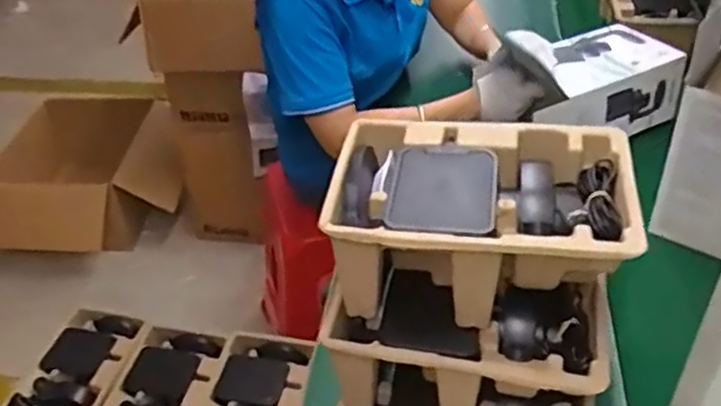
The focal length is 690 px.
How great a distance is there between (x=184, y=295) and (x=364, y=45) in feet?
3.72

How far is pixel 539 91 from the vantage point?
1082 mm

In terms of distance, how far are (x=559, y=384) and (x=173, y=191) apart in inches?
64.76

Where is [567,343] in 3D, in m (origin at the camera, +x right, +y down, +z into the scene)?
(0.168, 0.114, 0.563)

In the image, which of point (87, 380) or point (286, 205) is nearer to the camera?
point (87, 380)

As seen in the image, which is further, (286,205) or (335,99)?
(286,205)

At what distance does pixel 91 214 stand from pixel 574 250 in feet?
5.83

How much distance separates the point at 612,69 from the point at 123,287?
1.49 metres

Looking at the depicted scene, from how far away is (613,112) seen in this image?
1070 millimetres

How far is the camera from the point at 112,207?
2005 mm

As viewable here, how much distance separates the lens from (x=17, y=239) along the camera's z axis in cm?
196.3

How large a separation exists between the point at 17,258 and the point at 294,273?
0.91 meters

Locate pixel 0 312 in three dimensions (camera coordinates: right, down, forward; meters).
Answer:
(-1.062, 0.322, 2.035)

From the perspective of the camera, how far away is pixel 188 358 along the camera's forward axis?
108.5 cm

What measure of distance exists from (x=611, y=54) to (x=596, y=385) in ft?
2.35

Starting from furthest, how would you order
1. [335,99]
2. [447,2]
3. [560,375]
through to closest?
[447,2] → [335,99] → [560,375]

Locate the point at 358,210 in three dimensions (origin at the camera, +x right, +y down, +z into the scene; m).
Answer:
(-0.002, 0.006, 0.541)

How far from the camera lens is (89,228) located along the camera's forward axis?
2.00m

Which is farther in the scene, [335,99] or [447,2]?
[447,2]

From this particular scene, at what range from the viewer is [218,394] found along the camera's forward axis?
1.03m

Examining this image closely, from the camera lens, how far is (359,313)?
0.57 metres

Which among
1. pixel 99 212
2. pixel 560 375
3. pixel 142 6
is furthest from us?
pixel 99 212

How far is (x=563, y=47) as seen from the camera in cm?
111.3
